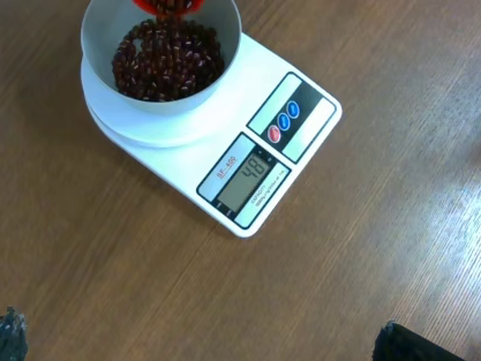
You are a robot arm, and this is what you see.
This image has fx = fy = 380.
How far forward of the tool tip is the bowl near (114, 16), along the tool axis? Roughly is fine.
27 cm.
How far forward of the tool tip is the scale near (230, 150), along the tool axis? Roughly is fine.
24 cm.
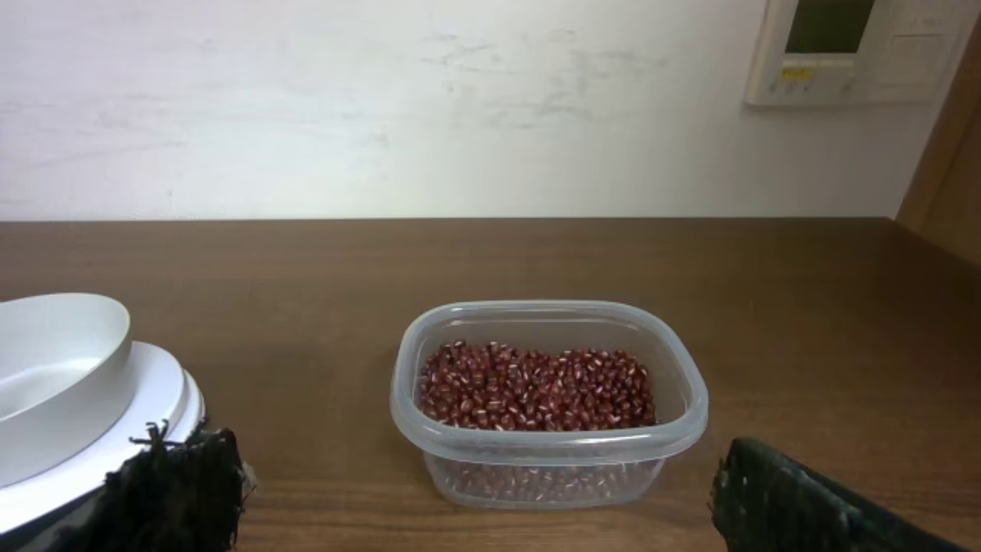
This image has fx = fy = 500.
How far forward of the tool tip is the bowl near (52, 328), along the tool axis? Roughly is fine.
19 cm.
